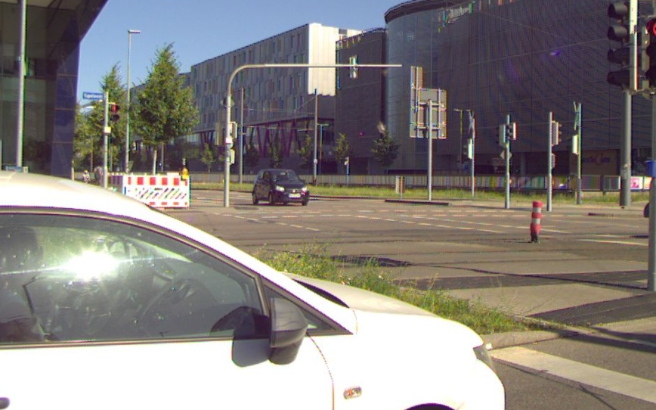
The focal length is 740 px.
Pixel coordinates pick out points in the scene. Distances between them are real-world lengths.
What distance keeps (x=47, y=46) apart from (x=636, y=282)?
28369 mm

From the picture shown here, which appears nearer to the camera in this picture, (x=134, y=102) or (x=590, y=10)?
(x=134, y=102)

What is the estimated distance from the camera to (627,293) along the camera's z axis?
844 cm

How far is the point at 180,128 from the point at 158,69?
2960 millimetres

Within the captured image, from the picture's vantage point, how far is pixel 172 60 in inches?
1423

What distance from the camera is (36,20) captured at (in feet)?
108

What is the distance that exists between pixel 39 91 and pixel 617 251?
2813 centimetres

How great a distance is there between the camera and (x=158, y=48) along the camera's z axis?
35.9 m

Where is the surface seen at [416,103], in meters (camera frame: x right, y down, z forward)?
(4.08, -4.59, 34.66)

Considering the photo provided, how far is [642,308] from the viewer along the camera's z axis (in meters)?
7.79

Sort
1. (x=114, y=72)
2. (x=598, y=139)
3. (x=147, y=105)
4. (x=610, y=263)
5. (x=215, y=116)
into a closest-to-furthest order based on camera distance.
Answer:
1. (x=610, y=263)
2. (x=215, y=116)
3. (x=147, y=105)
4. (x=114, y=72)
5. (x=598, y=139)

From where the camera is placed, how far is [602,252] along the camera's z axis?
41.3ft

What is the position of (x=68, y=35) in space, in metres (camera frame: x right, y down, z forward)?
(-10.91, -6.82, 30.39)

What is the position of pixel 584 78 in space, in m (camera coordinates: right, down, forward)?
(27.03, -12.97, 79.45)

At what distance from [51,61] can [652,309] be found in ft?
92.0

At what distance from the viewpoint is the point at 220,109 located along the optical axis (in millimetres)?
27719

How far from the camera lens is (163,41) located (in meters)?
36.0

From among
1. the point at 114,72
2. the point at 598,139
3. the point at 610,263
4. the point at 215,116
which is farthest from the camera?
the point at 598,139

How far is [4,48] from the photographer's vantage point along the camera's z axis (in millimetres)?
32283

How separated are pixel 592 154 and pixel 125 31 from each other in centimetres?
5563

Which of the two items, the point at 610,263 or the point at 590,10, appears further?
the point at 590,10

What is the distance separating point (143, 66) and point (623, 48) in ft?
95.0

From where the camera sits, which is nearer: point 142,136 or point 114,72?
point 142,136
